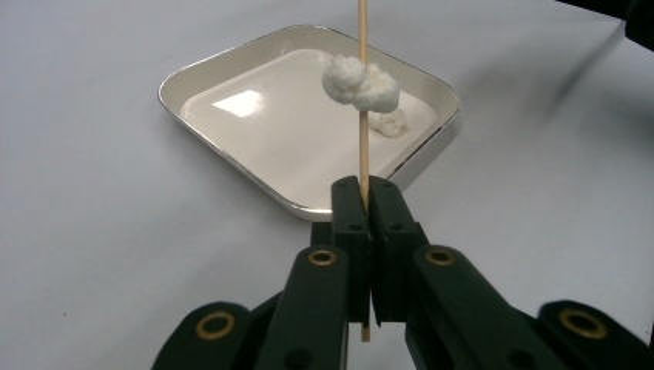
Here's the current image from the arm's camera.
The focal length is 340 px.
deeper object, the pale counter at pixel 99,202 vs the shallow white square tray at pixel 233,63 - the shallow white square tray
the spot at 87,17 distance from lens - 11.4 inches
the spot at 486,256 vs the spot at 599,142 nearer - the spot at 486,256
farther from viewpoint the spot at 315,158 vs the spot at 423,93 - the spot at 423,93
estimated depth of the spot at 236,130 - 8.1 inches
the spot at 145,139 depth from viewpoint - 7.7 inches
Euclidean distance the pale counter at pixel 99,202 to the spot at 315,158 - 4.5 inches
